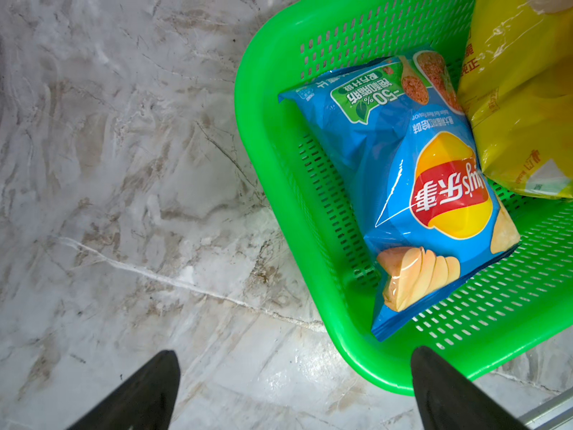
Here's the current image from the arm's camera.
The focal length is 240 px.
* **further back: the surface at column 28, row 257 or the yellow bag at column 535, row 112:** the surface at column 28, row 257
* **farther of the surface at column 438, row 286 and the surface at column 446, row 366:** the surface at column 438, row 286
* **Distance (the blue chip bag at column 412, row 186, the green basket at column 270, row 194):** 10.0cm
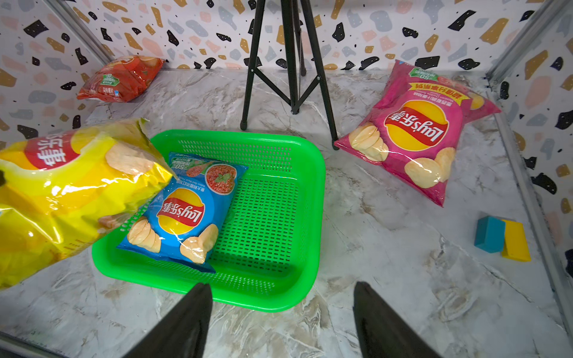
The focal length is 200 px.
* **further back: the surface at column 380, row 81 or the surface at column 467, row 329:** the surface at column 380, row 81
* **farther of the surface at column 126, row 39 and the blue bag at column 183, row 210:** the surface at column 126, row 39
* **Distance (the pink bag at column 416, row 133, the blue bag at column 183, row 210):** 43.4cm
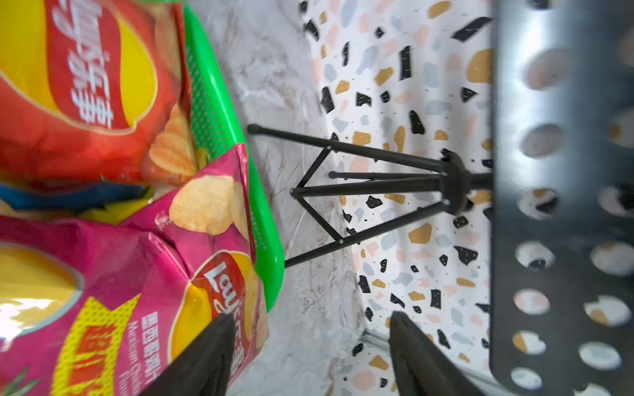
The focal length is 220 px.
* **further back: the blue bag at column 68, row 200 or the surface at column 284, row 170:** the surface at column 284, row 170
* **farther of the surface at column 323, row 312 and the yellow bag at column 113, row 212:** the surface at column 323, row 312
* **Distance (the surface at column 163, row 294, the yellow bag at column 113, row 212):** 12.9cm
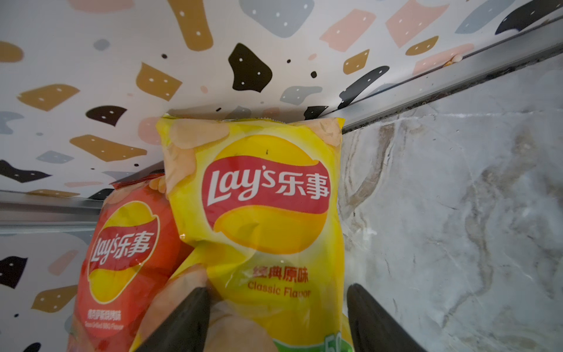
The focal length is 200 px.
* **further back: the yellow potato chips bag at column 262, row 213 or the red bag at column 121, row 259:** the red bag
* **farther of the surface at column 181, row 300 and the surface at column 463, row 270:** the surface at column 463, row 270
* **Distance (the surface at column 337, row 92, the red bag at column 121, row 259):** 23.1cm
